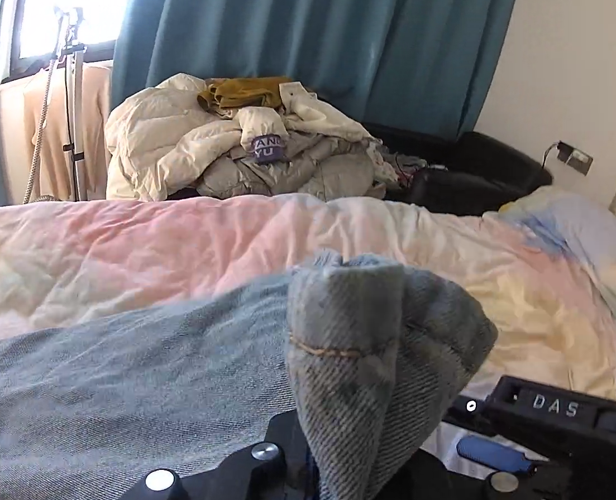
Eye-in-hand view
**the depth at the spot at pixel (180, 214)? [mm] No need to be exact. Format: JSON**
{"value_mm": 465}

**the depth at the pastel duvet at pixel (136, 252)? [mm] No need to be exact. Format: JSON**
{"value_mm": 390}

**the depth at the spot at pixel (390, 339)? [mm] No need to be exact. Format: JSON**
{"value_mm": 68}

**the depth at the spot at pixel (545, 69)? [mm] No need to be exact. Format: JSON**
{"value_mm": 1139}

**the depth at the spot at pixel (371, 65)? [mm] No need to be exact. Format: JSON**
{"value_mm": 1311}

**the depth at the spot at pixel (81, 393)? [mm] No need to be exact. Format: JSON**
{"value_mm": 149}

